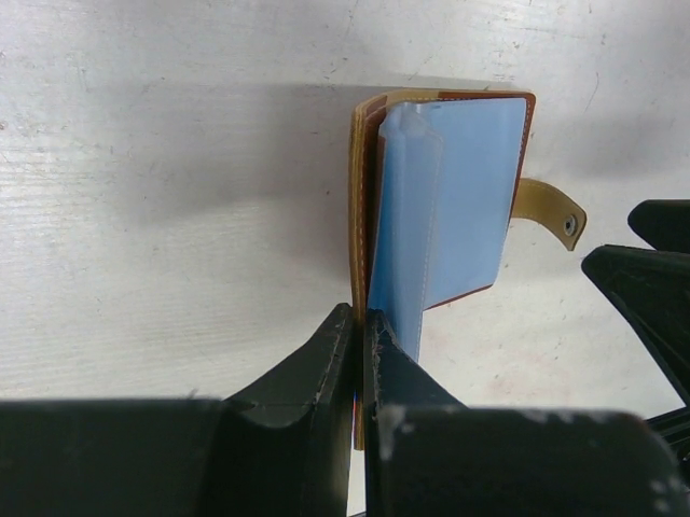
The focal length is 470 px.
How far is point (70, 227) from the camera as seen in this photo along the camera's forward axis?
0.175 meters

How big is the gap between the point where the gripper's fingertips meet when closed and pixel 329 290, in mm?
79

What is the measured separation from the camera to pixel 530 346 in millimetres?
305

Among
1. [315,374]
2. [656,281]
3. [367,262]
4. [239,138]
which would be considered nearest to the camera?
[315,374]

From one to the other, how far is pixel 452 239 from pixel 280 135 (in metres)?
0.093

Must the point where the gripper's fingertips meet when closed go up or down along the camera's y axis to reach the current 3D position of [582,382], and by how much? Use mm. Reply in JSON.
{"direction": "down", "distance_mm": 79}

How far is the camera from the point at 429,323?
0.261 metres

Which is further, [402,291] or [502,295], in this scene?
[502,295]

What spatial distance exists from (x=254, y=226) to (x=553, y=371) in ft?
0.815

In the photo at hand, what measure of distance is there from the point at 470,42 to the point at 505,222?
0.086 meters

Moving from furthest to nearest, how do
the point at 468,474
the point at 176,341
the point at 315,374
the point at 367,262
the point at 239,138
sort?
the point at 176,341
the point at 239,138
the point at 367,262
the point at 315,374
the point at 468,474

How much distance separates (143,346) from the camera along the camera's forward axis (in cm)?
20.8

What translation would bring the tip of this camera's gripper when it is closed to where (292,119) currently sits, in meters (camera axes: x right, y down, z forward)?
(-0.025, -0.073, 0.034)

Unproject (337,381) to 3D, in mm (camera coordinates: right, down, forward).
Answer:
(-1, 24, 89)

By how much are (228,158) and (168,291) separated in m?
0.062

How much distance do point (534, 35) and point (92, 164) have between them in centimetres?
18.5

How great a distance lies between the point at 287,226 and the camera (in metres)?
0.204

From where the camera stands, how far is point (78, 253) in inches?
7.11

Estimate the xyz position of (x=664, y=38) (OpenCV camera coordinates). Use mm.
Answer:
(161, -111, 223)

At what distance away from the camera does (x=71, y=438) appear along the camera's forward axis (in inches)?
1.27

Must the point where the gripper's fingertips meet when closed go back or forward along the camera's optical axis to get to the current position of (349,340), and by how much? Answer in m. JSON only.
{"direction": "back", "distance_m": 0.034}

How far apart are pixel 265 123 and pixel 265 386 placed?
12.2 cm

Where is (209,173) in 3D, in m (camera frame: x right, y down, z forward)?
(-0.051, -0.032, 0.183)

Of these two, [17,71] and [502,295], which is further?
[502,295]

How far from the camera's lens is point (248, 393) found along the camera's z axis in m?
0.081

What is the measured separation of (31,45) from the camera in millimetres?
147

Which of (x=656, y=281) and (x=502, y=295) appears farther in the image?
(x=502, y=295)
